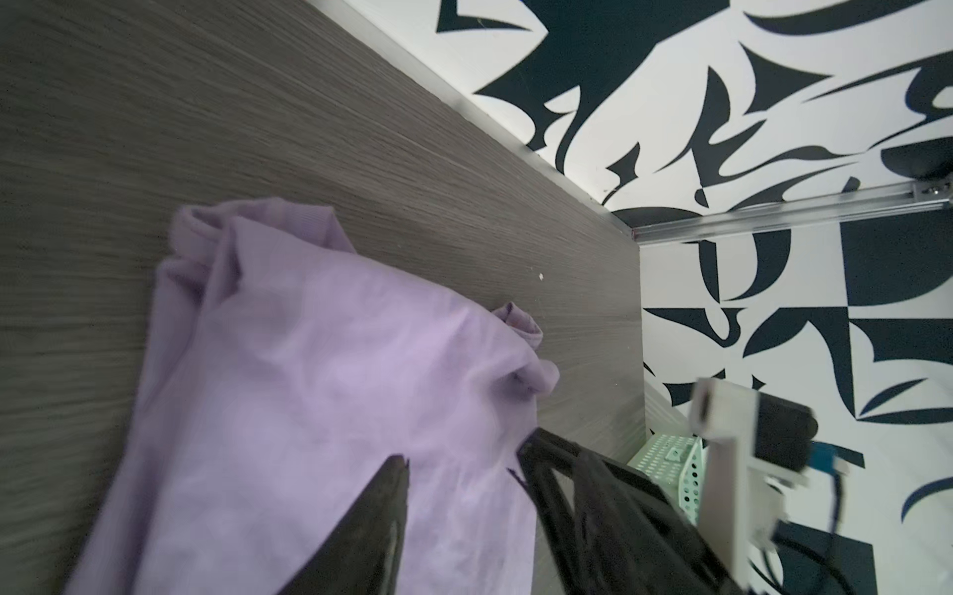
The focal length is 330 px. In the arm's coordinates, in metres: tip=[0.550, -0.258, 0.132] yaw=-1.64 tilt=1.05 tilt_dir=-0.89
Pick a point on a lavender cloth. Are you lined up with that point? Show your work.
Lavender cloth: at (223, 499)
Spot straight below the gripper: (305, 425)
Gap right in the picture ~ -0.034 m
Gap up in the picture ~ -0.017 m
Picture right, in the arm's axes = (cos(yaw), sin(yaw)) = (cos(-1.64), sin(-1.64)) = (-0.069, -0.998)
Picture up, in the arm's axes = (-sin(yaw), cos(yaw)) = (0.998, -0.069)
Move = gap right * picture right + gap up * picture up = -0.034 * (-0.069, -0.998) + (-0.017) * (0.998, -0.069) = (-0.015, 0.035) m
Goal = tip + move = (0.550, -0.258) + (-0.015, 0.035) = (0.535, -0.223) m
Distance to move = sqrt((-0.015)**2 + 0.035**2) = 0.038 m
Lined up (within 0.02 m)? 0.038 >= 0.02, so no
